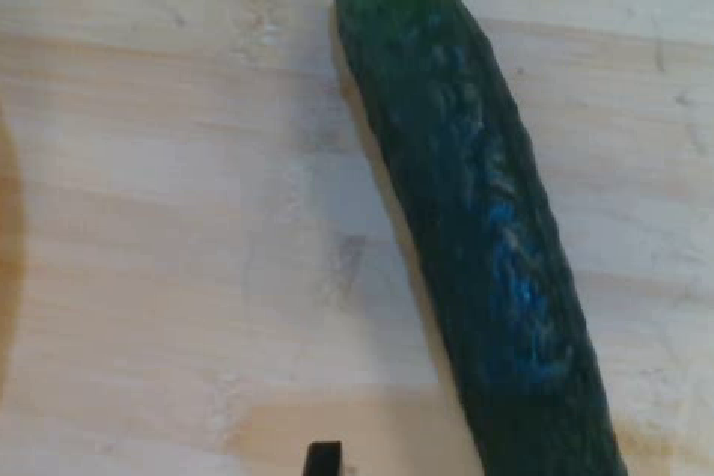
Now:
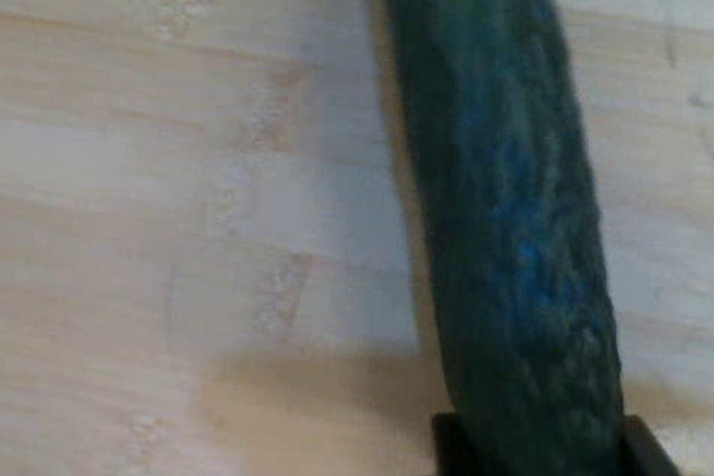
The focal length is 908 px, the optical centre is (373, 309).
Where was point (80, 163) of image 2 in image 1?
[172, 167]
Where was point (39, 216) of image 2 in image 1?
[139, 211]
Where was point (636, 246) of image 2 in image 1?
[636, 221]
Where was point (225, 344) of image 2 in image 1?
[294, 312]
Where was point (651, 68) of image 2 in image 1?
[644, 75]
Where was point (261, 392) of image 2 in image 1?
[325, 351]
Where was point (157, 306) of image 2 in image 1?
[237, 282]
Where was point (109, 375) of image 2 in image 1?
[198, 340]
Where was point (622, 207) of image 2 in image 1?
[623, 189]
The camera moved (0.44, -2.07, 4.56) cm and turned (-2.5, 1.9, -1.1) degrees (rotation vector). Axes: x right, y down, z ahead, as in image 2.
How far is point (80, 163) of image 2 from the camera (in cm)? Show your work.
In image 1: (172, 167)
Lens distortion: small
With the camera's turn undone = (172, 167) rotated by (2.5, -1.9, 1.1) degrees = (142, 121)
Parallax in x = 142 − 80 = 62 px
Pixels from centre = 142 − 373 = -231 px
Depth = (focal length × move right − pixels from centre × move ahead) ÷ parallax = (908 × 0.44 − (-231) × 4.56) ÷ 62 = (399.52 − (-1053.36)) ÷ 62 = 1452.88 ÷ 62 = 23.4 cm
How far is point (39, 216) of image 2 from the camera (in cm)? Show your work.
In image 1: (139, 211)
Lens distortion: small
With the camera's turn undone = (139, 211) rotated by (2.5, -1.9, 1.1) degrees = (107, 165)
Parallax in x = 107 − 39 = 68 px
Pixels from centre = 107 − 373 = -266 px
Depth = (focal length × move right − pixels from centre × move ahead) ÷ parallax = (908 × 0.44 − (-266) × 4.56) ÷ 68 = (399.52 − (-1212.96)) ÷ 68 = 1612.48 ÷ 68 = 23.7 cm
